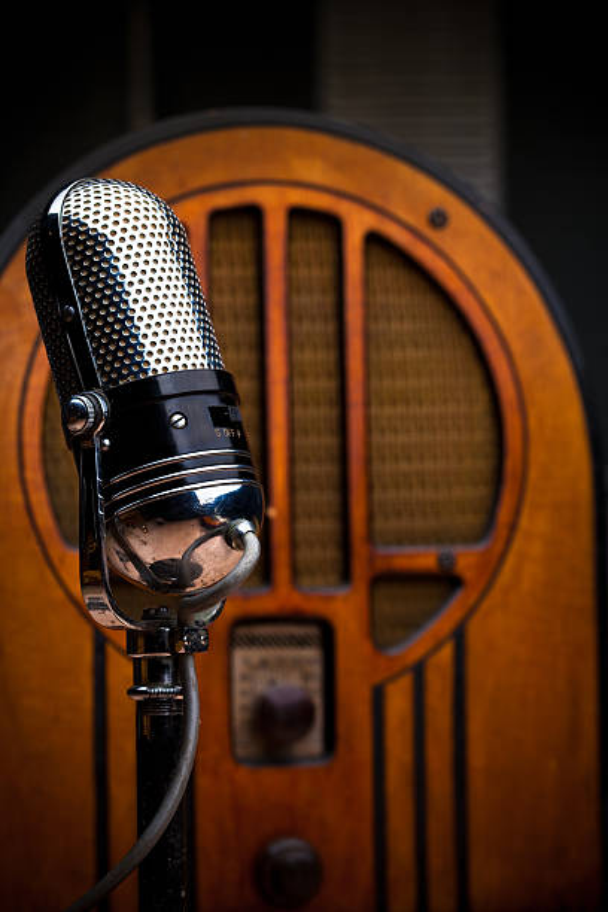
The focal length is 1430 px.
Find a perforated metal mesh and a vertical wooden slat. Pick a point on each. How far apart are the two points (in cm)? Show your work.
Perforated metal mesh: pixel (134, 282), depth ≈ 73.5 cm
Vertical wooden slat: pixel (279, 394), depth ≈ 105.4 cm
Offset in the image plane ≈ 8.1 cm
Depth offset = 105.4 − 73.5 = 31.9 cm
Distance = √(offset in the image plane² + depth offset²) = √(8.1² + 31.9²) = 32.9 cm
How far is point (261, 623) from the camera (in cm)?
105.5
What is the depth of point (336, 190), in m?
1.067
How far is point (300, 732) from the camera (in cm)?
102.7
